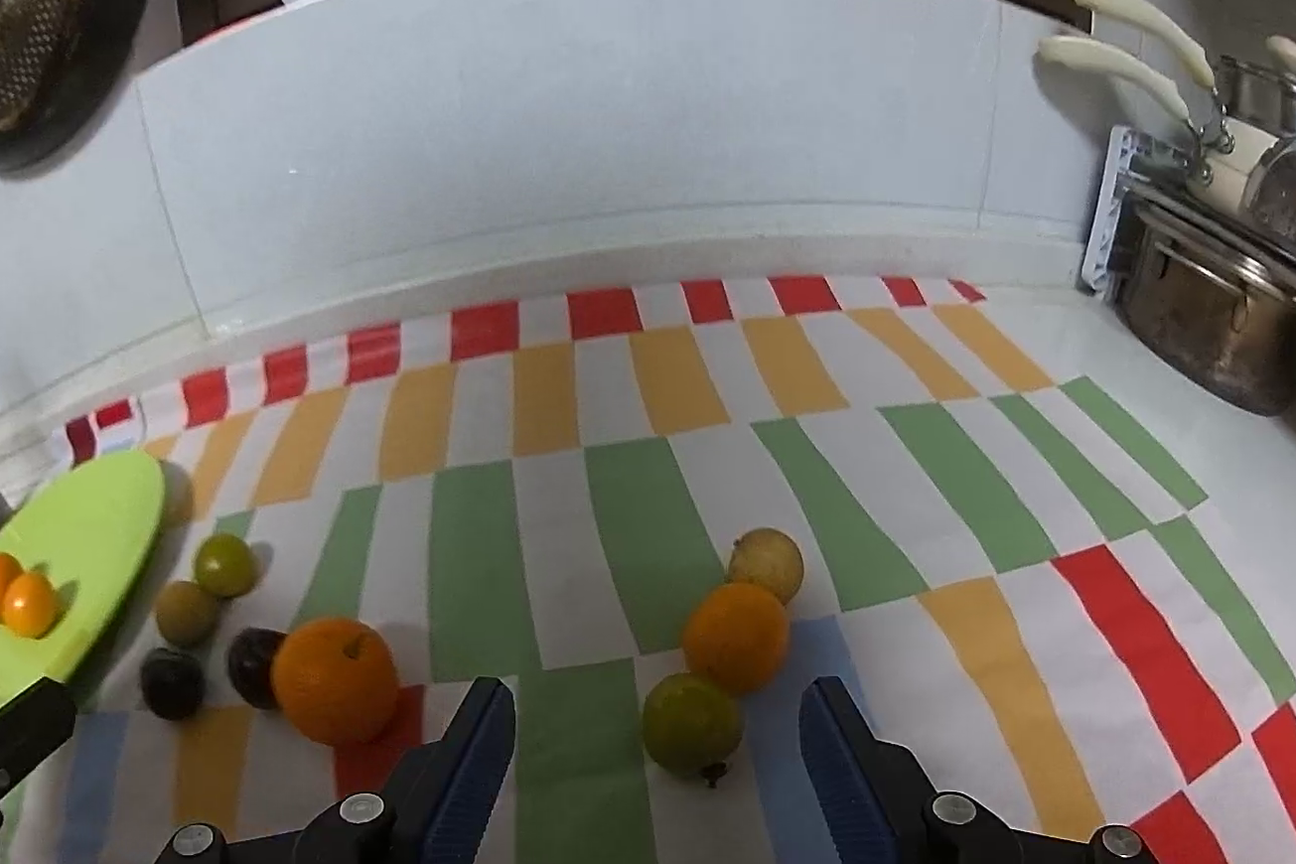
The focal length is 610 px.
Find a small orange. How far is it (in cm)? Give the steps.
Pixel: (738, 632)
Endpoints: (695, 611), (782, 661)
Apparent span = √((782 − 695)² + (661 − 611)²) = 100 px
True span ≈ 2.9 cm
Distance = focal length × true span ÷ apparent span = 610 × 2.9 ÷ 100 = 17.7 cm
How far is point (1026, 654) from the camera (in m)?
0.183
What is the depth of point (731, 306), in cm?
37.0
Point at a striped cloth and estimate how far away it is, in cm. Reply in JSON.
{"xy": [523, 489], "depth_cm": 25.6}
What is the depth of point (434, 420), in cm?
30.0
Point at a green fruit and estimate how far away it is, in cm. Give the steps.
Pixel: (688, 717)
Endpoints: (645, 706), (736, 747)
Apparent span = √((736 − 645)² + (747 − 706)²) = 100 px
True span ≈ 2.7 cm
Distance = focal length × true span ÷ apparent span = 610 × 2.7 ÷ 100 = 16.5 cm
